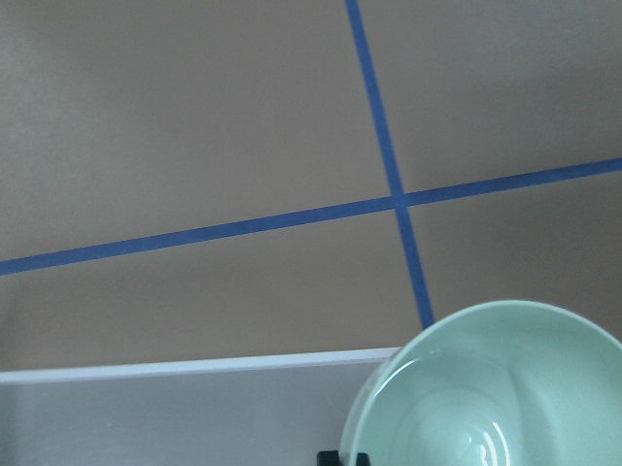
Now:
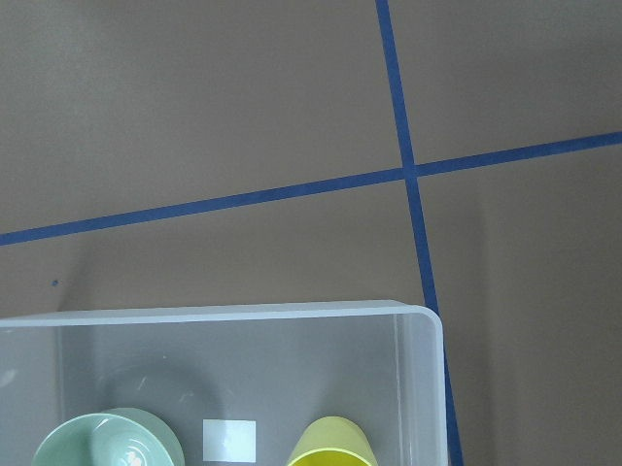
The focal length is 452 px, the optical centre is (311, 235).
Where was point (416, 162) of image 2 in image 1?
[406, 191]
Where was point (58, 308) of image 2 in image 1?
out of view
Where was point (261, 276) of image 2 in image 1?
[230, 324]
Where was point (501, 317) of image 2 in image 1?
hidden
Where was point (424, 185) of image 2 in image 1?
[415, 216]
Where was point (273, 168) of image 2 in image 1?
[245, 197]
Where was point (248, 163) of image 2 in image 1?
[215, 192]
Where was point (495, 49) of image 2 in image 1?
[482, 74]
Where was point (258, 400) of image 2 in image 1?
out of view
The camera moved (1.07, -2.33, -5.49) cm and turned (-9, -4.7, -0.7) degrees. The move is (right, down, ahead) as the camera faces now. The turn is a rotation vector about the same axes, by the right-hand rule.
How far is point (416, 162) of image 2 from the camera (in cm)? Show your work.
In image 1: (406, 191)
Lens distortion: small
With the camera's turn undone = (406, 191) rotated by (9, 4.7, 0.7) degrees = (450, 117)
Disparity in y = 117 - 162 = -45 px
Pixels from centre = 117 - 235 = -118 px
Depth = (focal length * move down - pixels from centre * move ahead) / disparity = (452 * (-2.33) - (-118) * (-5.49)) / (-45) = (-1053.16 - 647.82) / (-45) = -1700.98 / (-45) = 37.8 cm
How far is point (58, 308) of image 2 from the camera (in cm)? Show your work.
In image 1: out of view, so can't triangulate
Depth ~ 39.0 cm
